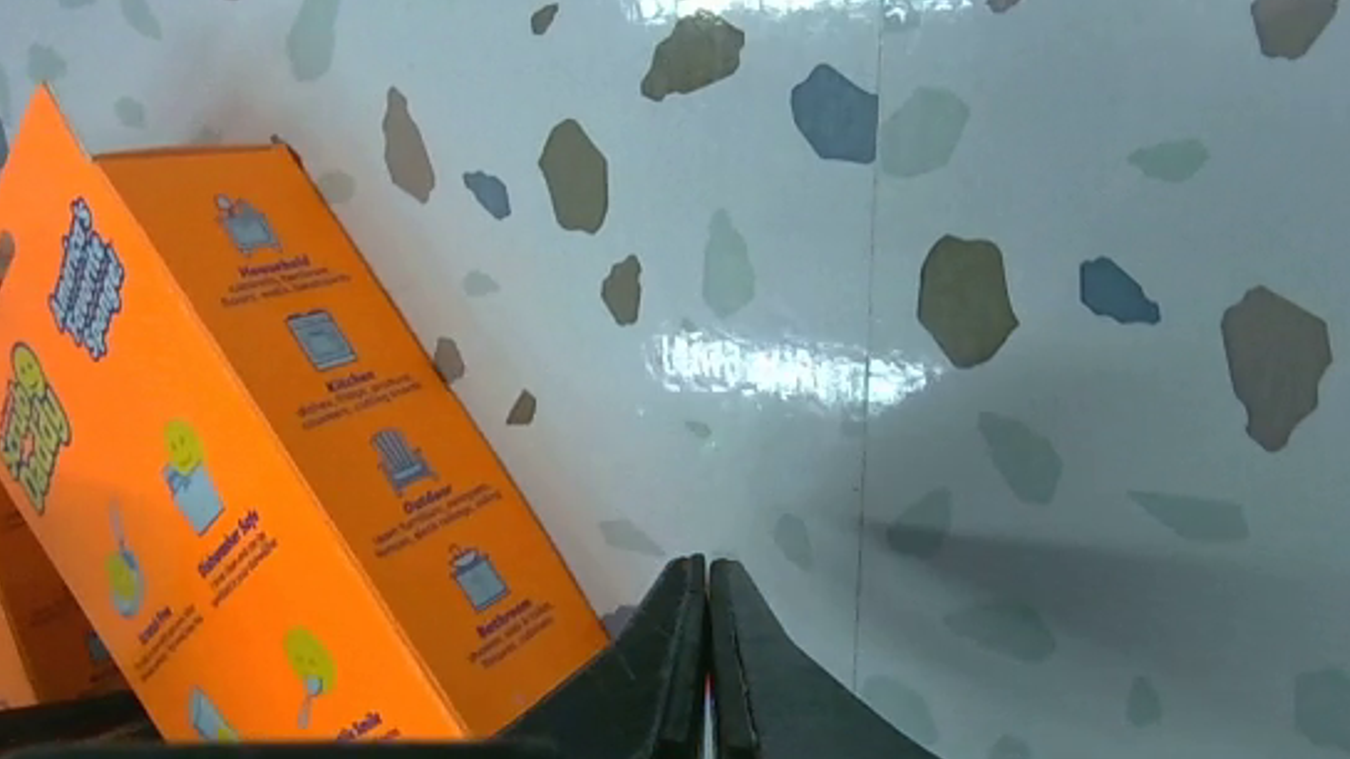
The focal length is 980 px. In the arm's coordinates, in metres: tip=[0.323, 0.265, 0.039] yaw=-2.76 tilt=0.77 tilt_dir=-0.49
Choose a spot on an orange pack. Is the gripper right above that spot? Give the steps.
Orange pack: at (301, 551)
Where the gripper would land: (783, 531)
Gap right in the picture ≈ -0.074 m
Gap up in the picture ≈ -0.006 m
Picture right, in the arm's axes = (cos(yaw), sin(yaw)) = (cos(-2.76), sin(-2.76)) = (-0.928, -0.372)
Picture up, in the arm's axes = (-sin(yaw), cos(yaw)) = (0.372, -0.928)
Move = gap right × picture right + gap up × picture up = -0.074 × (-0.928, -0.372) + (-0.006) × (0.372, -0.928) = (0.066, 0.033) m
Target = tip + move = (0.323, 0.265) + (0.066, 0.033) = (0.389, 0.298) m
Distance to move = √(0.066² + 0.033²) = 0.074 m
Lined up (within 0.02 m)? 0.074 ≥ 0.02, so no
